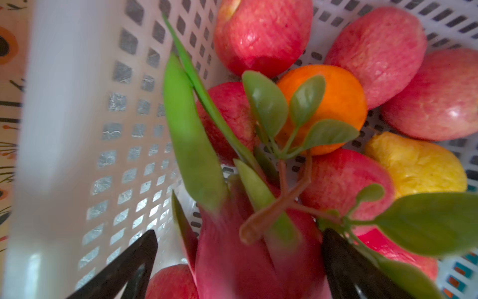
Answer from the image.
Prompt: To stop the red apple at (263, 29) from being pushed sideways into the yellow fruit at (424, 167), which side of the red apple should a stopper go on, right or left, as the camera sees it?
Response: Right.

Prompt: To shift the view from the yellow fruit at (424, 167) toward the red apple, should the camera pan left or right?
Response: Left.

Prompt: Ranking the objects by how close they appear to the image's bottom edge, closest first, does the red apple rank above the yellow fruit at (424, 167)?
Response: No.

